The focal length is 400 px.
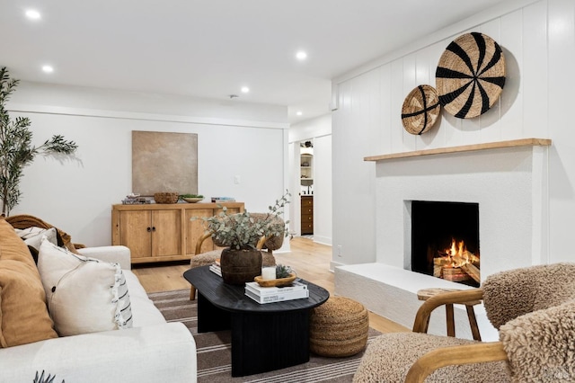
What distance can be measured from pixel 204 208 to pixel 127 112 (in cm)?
173

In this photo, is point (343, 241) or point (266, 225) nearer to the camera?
point (266, 225)

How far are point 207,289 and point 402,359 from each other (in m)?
1.46

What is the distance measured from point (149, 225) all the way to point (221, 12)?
311 centimetres

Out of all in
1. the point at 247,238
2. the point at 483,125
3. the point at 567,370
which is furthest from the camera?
the point at 483,125

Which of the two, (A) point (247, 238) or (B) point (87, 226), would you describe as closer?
(A) point (247, 238)

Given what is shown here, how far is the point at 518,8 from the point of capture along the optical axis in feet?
9.34

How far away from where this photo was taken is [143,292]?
257cm

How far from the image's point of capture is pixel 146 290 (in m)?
4.09

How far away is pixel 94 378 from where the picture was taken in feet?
3.79

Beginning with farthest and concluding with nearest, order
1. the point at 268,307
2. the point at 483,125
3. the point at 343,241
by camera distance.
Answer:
the point at 343,241
the point at 483,125
the point at 268,307

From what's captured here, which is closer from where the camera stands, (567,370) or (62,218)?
(567,370)

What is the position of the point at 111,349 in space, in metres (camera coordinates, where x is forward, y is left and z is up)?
(1.21, 0.53, -0.48)

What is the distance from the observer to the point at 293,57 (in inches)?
164

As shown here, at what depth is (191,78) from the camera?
4.96 metres

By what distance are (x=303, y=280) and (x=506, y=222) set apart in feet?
4.82

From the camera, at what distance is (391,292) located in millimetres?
3137

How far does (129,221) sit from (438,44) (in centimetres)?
412

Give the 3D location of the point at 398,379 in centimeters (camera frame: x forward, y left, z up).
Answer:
(122, -34, -58)

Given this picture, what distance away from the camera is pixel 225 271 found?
260 cm

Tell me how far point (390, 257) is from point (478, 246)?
0.87m

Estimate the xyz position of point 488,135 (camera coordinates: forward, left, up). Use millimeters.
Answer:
(3076, -1558, 436)

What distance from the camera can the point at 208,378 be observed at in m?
2.14
